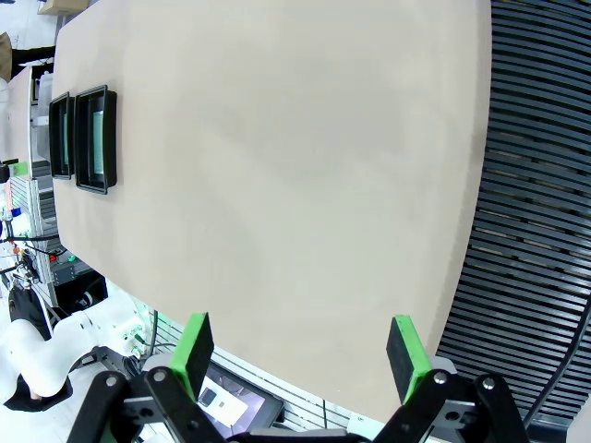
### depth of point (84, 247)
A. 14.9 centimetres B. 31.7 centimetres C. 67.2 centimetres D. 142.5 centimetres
C. 67.2 centimetres

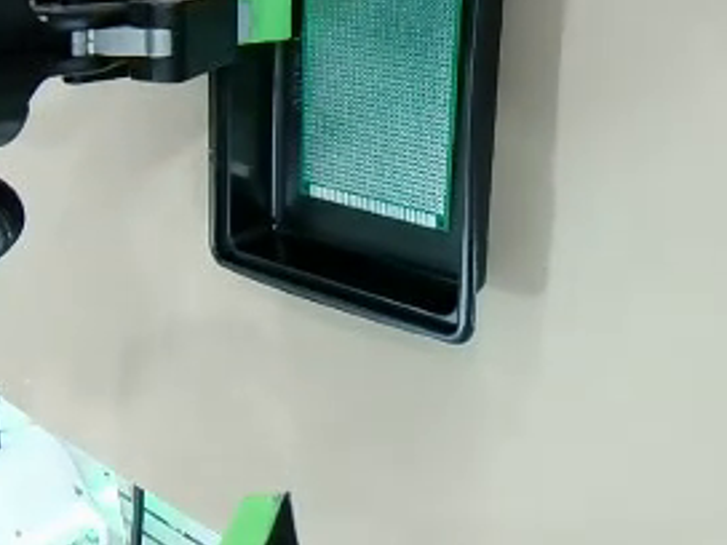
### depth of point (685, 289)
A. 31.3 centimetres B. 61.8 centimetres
A. 31.3 centimetres

